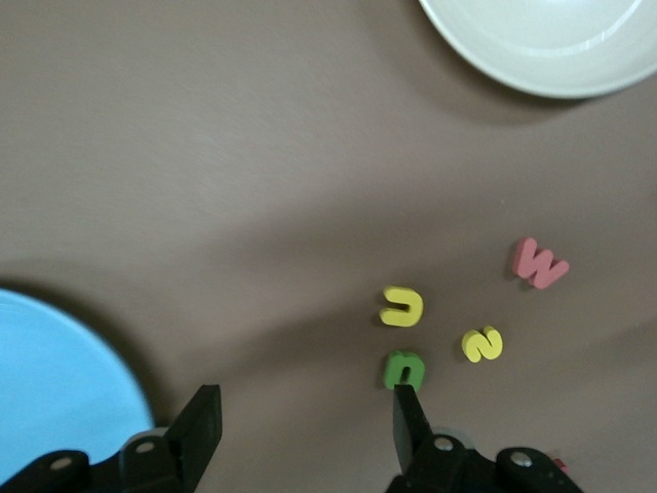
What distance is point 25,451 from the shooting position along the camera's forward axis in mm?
238

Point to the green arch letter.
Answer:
[402,371]

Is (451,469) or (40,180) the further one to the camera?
(40,180)

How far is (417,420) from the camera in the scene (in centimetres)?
12.7

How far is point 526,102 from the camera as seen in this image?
244 millimetres

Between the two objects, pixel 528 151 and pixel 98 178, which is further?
pixel 528 151

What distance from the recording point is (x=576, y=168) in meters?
0.254

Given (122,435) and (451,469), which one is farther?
(122,435)

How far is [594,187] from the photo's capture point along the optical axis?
10.14 inches

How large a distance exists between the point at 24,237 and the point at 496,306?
11.48 inches

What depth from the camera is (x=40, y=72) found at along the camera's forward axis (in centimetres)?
21.6

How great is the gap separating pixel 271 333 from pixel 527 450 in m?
0.171

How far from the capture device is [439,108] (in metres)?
0.240

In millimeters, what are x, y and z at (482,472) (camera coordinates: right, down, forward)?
(40, 59, 105)

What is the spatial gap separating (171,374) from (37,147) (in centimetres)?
15.2

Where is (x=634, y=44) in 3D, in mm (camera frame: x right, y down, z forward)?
(179, -122, 234)

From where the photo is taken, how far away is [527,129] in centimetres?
24.7

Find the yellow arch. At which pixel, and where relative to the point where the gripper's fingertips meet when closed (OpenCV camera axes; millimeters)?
[402,306], offset (56, -26, 92)

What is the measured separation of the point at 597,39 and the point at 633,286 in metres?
0.162
